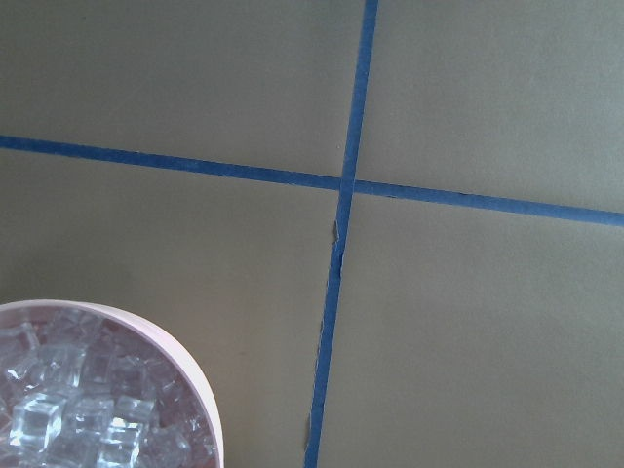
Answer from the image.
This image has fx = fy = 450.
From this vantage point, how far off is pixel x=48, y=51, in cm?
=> Close to 35 cm.
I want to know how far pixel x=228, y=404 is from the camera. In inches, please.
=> About 14 in.
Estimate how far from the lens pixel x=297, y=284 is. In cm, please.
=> Depth: 35 cm.
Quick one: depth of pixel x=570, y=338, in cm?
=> About 35 cm.
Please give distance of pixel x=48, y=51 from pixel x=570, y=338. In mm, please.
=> 464 mm or so.
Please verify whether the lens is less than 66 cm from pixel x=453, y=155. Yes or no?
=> Yes.
